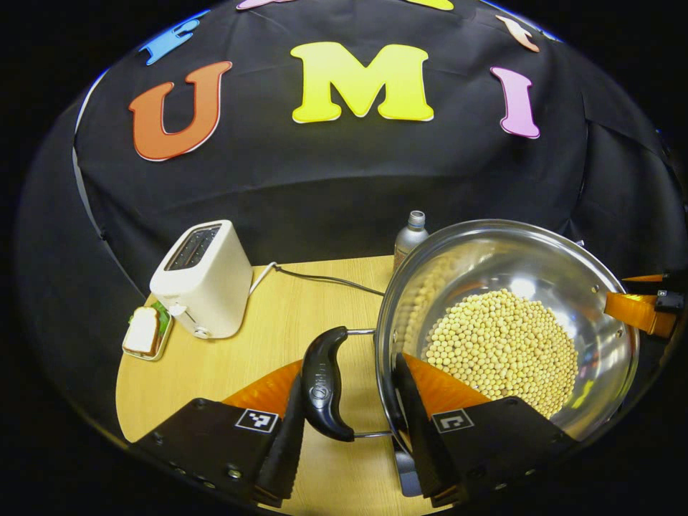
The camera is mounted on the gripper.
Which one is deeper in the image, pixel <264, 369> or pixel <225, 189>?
Pixel <225, 189>
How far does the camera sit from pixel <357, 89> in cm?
About 38.7 centimetres
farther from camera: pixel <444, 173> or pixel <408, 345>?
Pixel <444, 173>
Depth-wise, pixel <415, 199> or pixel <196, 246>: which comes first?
Pixel <196, 246>
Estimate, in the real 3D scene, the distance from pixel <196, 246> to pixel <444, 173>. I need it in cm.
About 59.6 centimetres
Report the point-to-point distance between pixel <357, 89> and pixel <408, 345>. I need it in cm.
About 56.2 centimetres
